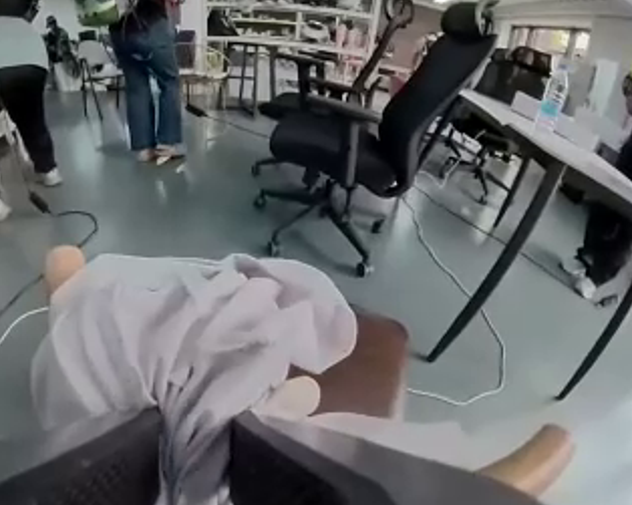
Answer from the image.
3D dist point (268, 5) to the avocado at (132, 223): Not in frame.
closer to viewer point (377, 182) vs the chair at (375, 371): The chair at (375, 371).
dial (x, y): Not found.
